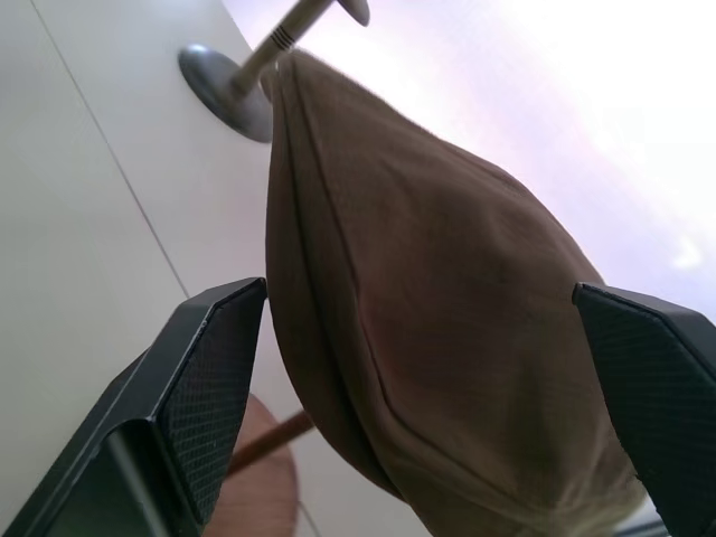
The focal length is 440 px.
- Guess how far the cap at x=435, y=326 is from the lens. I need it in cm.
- Around 11.3 cm.
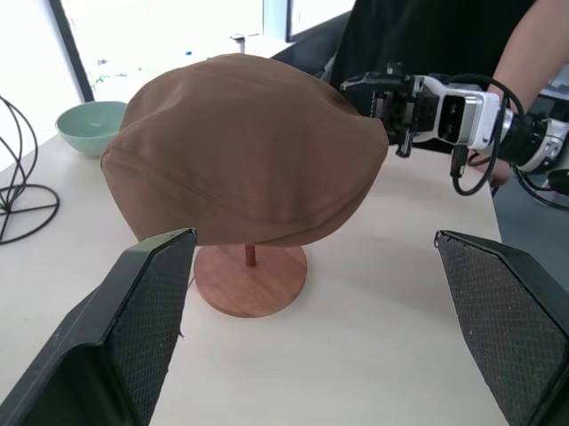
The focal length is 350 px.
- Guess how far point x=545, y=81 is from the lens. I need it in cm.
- Around 59.6 cm.
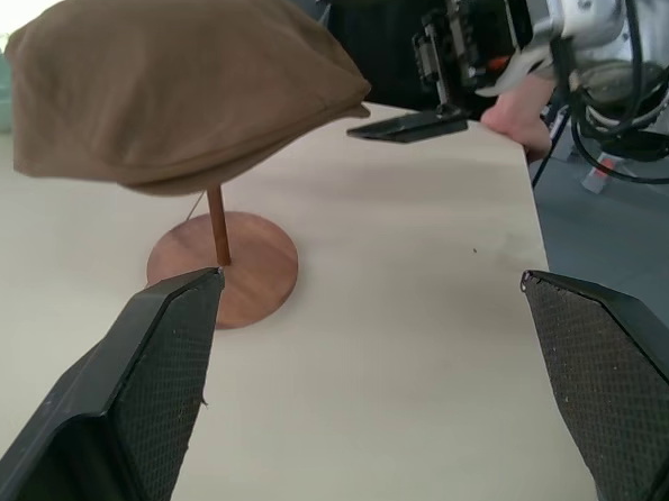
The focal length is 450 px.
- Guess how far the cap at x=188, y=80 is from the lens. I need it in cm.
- Around 23.6 cm.
